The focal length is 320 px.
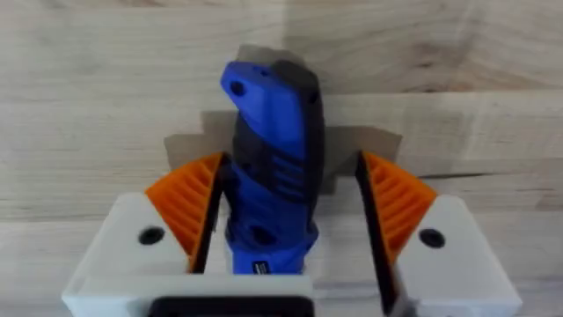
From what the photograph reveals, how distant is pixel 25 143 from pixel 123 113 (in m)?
0.061

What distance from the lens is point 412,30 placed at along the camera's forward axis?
5.89 inches

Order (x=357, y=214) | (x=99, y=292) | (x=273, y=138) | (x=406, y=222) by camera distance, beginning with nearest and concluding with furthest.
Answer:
(x=99, y=292) < (x=406, y=222) < (x=273, y=138) < (x=357, y=214)

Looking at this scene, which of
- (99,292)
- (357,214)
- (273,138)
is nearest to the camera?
(99,292)

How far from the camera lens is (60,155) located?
18.2cm

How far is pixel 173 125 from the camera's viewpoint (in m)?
0.172

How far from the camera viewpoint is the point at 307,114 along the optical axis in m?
0.169

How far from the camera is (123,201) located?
137 mm

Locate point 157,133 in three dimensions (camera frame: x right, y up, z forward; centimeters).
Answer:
(-6.9, 1.1, 17.5)

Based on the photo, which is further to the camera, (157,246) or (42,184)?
(42,184)

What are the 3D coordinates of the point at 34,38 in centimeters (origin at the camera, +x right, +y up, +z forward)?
(-11.2, 5.2, 14.4)

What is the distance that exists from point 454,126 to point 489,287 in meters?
0.106

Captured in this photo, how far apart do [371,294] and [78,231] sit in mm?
237

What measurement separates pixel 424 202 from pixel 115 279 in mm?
121

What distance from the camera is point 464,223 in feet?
0.408

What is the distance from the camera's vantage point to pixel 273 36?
14.8 cm

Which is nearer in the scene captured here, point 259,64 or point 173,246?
point 173,246

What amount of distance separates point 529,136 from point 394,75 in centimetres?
10.0

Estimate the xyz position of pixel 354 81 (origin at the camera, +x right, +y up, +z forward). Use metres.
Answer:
(0.035, 0.037, 0.163)

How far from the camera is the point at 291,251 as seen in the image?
0.626 ft

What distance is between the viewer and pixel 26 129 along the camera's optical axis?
0.562 feet

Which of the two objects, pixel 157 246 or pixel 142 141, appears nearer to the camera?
pixel 157 246

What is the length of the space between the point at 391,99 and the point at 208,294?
0.130 meters
